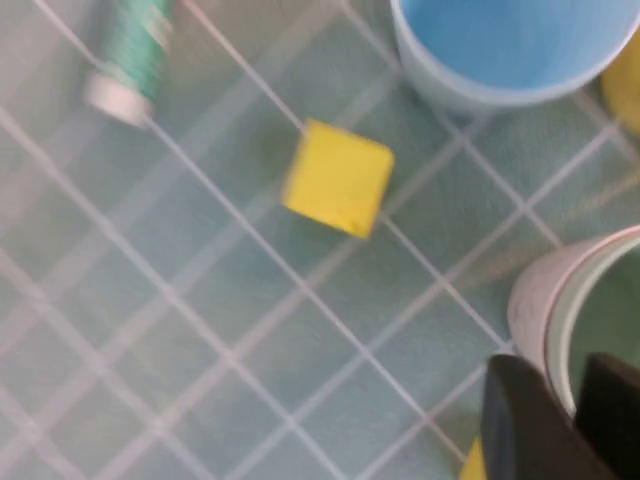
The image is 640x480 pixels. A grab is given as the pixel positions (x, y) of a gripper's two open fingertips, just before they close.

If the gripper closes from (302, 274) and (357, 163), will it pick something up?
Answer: No

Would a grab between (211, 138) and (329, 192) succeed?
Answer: No

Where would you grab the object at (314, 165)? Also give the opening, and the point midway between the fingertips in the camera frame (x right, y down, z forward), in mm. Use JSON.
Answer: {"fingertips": [[279, 160], [402, 206]], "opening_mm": 60, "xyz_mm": [8, -29, 276]}

